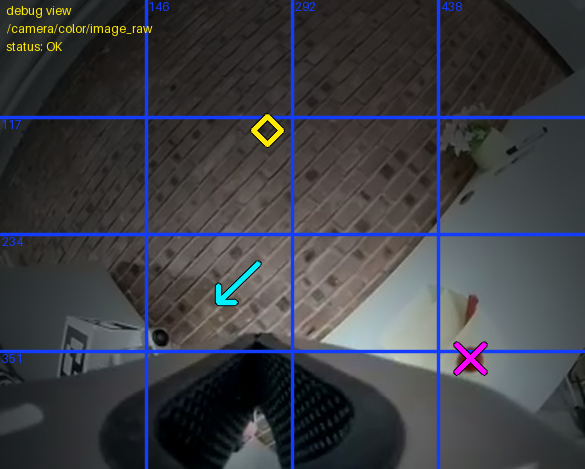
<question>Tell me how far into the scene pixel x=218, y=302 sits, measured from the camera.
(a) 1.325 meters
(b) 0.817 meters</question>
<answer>b</answer>
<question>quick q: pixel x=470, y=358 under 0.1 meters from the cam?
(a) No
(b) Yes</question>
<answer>a</answer>
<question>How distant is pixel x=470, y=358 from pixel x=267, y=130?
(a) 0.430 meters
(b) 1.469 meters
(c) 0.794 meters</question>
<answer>c</answer>
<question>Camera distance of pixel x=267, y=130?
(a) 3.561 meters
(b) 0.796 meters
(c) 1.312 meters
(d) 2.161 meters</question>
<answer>b</answer>
